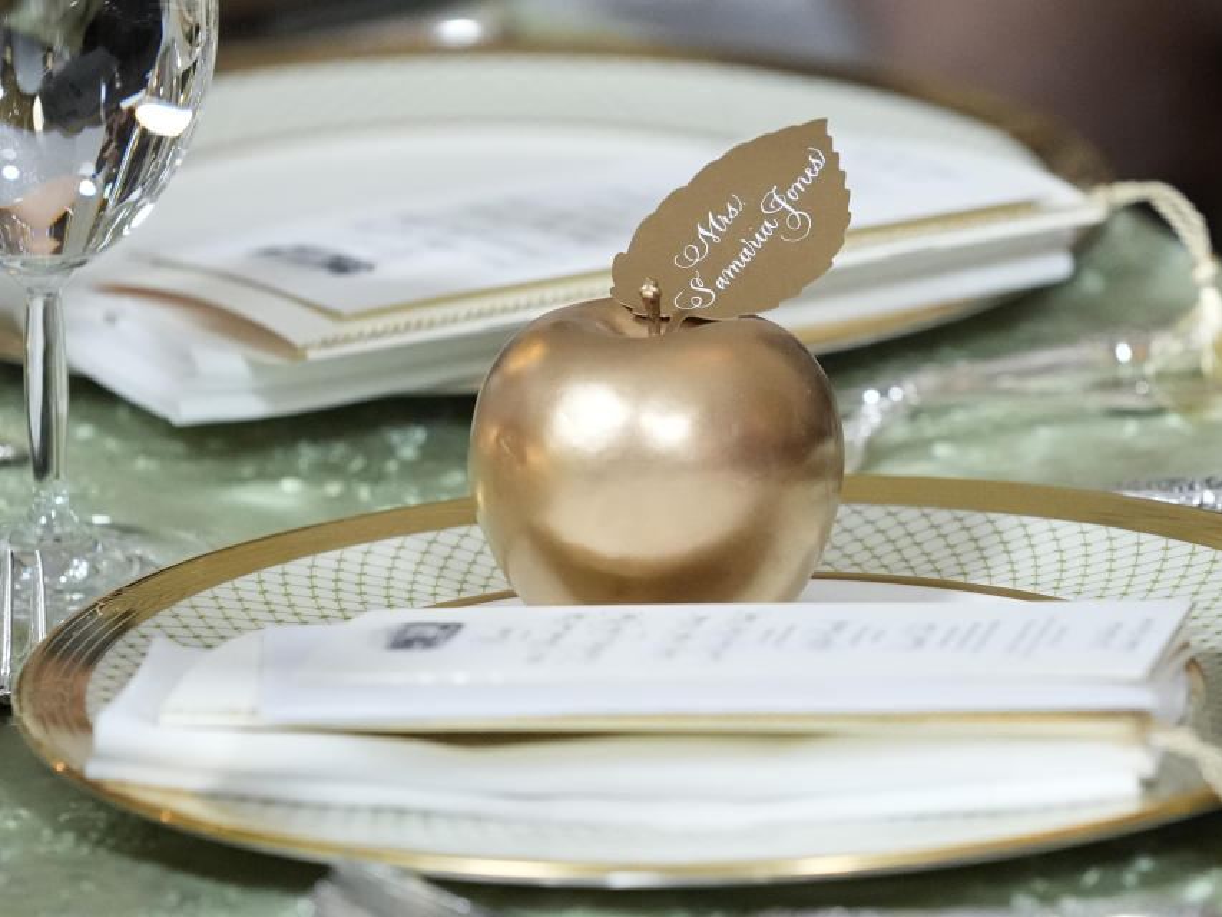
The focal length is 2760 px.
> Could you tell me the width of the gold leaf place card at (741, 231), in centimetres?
3.4 centimetres.
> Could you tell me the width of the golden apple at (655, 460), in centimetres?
7.9 centimetres.
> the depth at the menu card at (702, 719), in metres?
0.519 metres.
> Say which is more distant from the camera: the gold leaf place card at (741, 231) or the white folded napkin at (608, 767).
The gold leaf place card.
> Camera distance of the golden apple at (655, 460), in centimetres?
58.1 centimetres.
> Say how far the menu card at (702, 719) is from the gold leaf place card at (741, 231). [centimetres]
14.1 centimetres.
